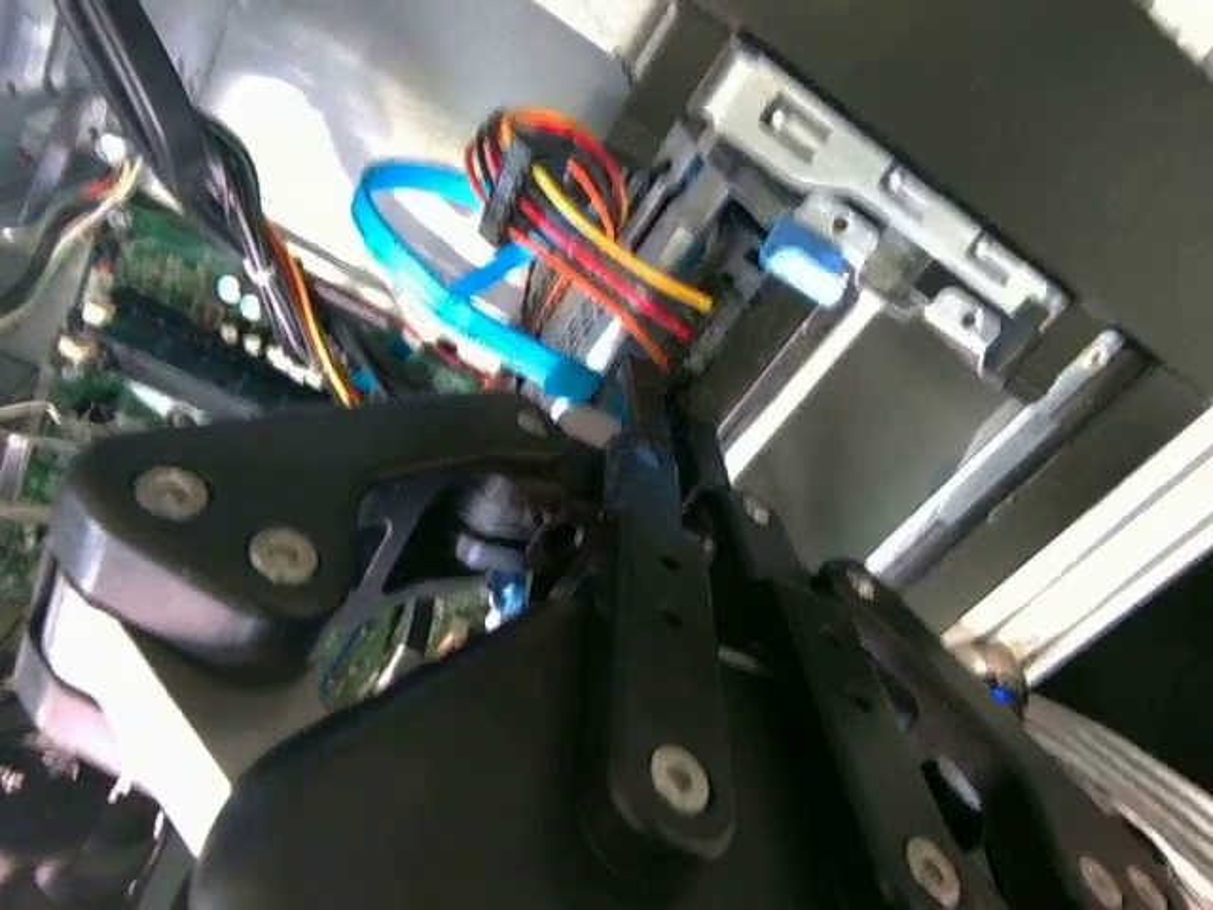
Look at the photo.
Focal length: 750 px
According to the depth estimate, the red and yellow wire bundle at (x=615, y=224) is nineteen centimetres from the camera.
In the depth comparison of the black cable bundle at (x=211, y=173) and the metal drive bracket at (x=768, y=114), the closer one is the metal drive bracket.
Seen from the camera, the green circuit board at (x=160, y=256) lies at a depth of twenty-eight centimetres.
